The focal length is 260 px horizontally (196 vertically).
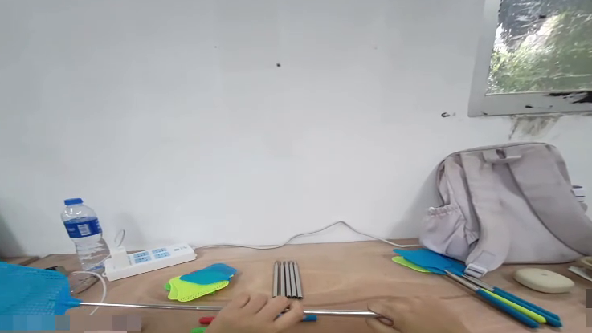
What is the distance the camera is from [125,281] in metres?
0.488

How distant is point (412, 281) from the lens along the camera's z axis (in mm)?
469

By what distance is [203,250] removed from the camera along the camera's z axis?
667mm

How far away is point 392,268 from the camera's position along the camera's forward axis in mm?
532

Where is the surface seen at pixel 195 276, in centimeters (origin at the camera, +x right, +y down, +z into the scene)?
(-21.9, 31.2, 49.1)

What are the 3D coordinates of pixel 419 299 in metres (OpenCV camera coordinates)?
(0.142, 0.200, 0.265)

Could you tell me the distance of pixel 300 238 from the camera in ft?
2.238

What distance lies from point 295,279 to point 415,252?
30.4cm

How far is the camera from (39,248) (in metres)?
0.695

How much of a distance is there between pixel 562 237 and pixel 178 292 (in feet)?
2.719

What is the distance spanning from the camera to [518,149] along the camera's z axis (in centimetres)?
66.2

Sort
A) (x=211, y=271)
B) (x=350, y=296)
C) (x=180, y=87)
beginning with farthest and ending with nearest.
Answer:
(x=180, y=87)
(x=211, y=271)
(x=350, y=296)

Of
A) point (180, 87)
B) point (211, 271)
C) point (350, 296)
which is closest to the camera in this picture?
point (350, 296)

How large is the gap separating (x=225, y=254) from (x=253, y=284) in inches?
8.04

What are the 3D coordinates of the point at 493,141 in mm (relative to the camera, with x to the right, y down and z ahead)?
(518, -78, 737)

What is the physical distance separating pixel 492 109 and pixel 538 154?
0.219 m

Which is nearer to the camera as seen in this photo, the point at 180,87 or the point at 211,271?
the point at 211,271

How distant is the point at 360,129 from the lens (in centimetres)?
68.4

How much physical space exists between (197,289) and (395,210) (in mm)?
566

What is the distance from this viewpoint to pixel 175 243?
673 millimetres

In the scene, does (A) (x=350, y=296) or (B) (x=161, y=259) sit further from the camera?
(B) (x=161, y=259)

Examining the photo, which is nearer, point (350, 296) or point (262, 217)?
point (350, 296)

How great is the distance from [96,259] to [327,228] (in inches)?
23.77
